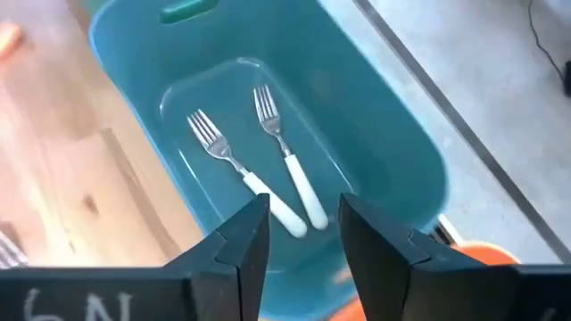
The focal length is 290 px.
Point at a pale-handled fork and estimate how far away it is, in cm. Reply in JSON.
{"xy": [212, 141], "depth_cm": 31.6}
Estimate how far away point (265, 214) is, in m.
0.09
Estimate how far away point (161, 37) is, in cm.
27.4
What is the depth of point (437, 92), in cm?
156.0
